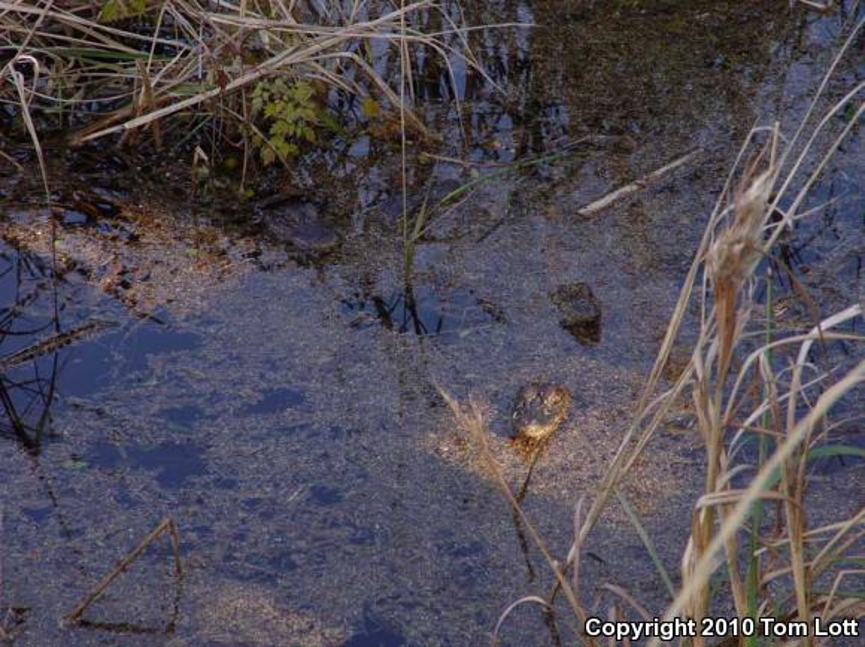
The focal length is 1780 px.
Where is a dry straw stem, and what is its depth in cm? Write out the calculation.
Position in the image: (129, 562)
Opposite edges: (64, 617), (176, 531)
Size in pixels = sqrt((176 - 64)**2 + (617 - 531)**2) = 141 px
Physical size ~ 32.2 cm
Distance from the camera = focal length * physical size / size in pixels = 1780 * 32.2 / 141 = 406.5 cm
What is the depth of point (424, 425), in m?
4.481
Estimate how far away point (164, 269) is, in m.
5.026
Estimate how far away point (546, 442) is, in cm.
441.1
